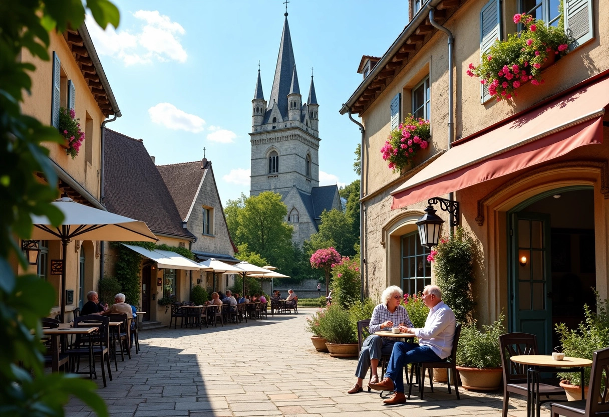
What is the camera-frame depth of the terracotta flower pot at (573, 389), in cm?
531.6
